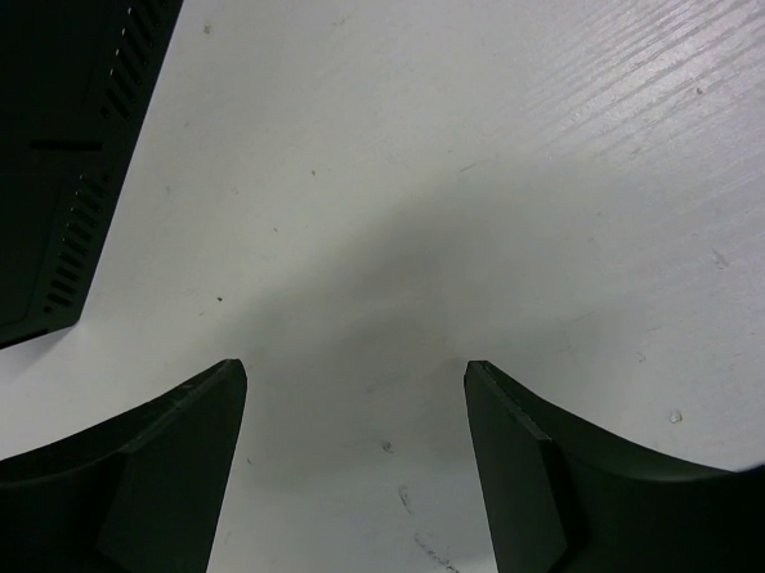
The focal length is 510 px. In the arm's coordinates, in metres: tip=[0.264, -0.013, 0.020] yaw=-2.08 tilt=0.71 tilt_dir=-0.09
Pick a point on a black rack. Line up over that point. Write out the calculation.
Black rack: at (35, 155)
Spot straight below the gripper: (379, 347)
Offset right in the image ≈ -0.095 m
Offset up in the image ≈ 0.063 m
Image right, in the arm's axes = (cos(yaw), sin(yaw)) = (cos(-2.08), sin(-2.08)) = (-0.487, -0.873)
Image up, in the arm's axes = (-sin(yaw), cos(yaw)) = (0.873, -0.487)
Move = offset right * image right + offset up * image up = -0.095 * (-0.487, -0.873) + 0.063 * (0.873, -0.487) = (0.101, 0.052) m
Target = tip + move = (0.264, -0.013) + (0.101, 0.052) = (0.365, 0.039) m
Distance to move = sqrt(0.101^2 + 0.052^2) = 0.114 m
Already lined up (within 0.02 m)? 0.114 >= 0.02, so no
